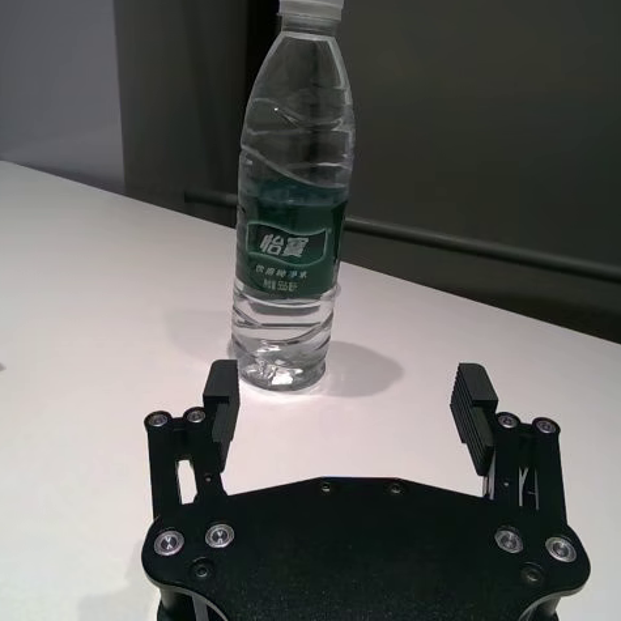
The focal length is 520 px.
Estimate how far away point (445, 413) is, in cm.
32.2
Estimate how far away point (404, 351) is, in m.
0.383
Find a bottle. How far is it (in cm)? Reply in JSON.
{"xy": [300, 130], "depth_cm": 24.2}
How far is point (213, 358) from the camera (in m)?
0.346
